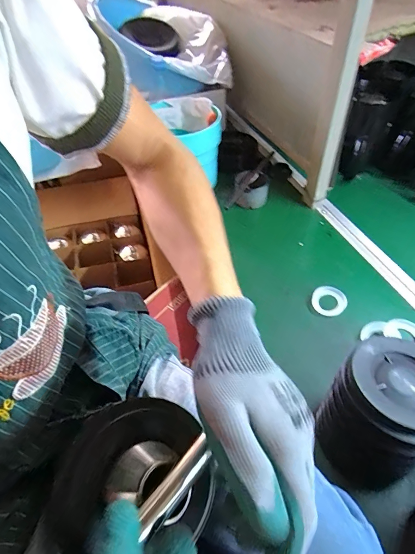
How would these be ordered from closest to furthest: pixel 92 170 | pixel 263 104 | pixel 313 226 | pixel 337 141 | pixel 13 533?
pixel 13 533
pixel 313 226
pixel 337 141
pixel 263 104
pixel 92 170

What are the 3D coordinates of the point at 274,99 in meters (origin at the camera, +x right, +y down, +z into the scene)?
(0.180, -0.468, 0.872)

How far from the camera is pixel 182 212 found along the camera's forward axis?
299mm

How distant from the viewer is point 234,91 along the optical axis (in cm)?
105.7

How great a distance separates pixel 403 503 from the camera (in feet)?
1.187

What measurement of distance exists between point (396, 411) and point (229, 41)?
45.29 inches

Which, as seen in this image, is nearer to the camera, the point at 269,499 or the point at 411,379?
the point at 269,499

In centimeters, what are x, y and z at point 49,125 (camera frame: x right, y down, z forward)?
(-11.4, -11.1, 25.0)

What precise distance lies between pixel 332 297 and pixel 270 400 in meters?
0.408

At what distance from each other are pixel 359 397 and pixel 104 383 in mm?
273

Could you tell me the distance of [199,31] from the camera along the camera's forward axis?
98.5 centimetres

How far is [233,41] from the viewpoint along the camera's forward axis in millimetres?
1039

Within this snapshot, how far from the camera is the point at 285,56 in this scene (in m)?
0.787

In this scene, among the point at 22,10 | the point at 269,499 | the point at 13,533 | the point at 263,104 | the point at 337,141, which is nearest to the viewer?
the point at 269,499

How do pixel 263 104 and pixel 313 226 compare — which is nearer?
pixel 313 226

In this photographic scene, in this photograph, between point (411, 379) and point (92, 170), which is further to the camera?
point (92, 170)

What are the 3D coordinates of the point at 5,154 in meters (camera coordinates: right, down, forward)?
(-0.114, -0.069, 0.195)

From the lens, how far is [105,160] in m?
1.137

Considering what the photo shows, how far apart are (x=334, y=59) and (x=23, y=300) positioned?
0.642 m

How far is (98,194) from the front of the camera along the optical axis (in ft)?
3.898

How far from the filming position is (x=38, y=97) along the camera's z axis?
0.755ft

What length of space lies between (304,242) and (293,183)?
0.215 meters

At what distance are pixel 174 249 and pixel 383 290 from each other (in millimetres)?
458
